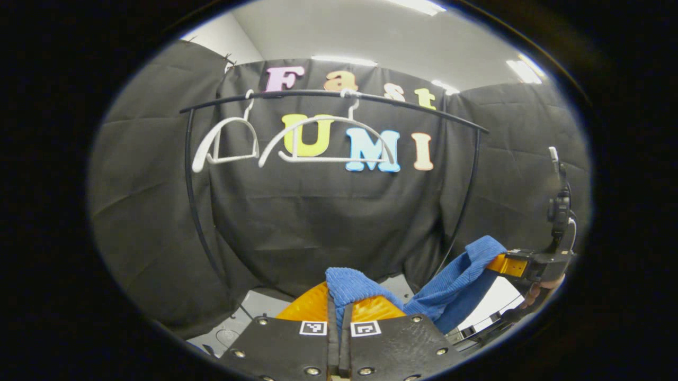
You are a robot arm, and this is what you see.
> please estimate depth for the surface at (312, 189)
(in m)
~1.010 m
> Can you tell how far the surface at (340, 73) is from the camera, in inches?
~37.7 in
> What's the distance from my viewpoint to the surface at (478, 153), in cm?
~38.3 cm
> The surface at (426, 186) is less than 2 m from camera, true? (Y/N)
Y
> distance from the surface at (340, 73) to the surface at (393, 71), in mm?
~461 mm
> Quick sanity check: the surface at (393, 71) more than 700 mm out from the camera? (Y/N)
Y
